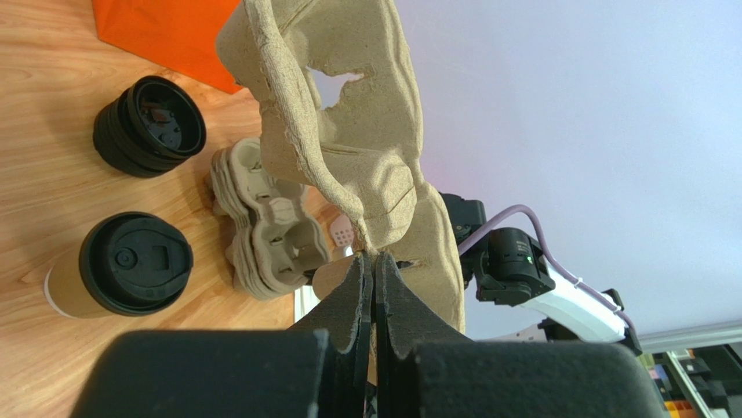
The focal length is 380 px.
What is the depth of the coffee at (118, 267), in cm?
31.1
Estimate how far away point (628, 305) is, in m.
0.844
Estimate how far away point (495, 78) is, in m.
0.783
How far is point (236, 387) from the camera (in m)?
0.030
